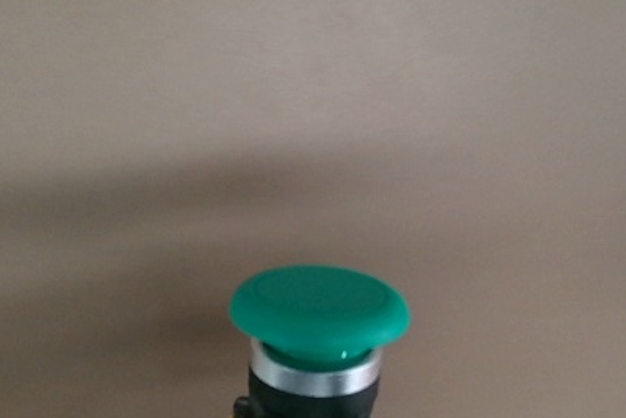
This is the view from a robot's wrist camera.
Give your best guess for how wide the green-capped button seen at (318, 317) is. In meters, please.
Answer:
0.041
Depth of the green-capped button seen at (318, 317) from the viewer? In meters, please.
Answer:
0.135
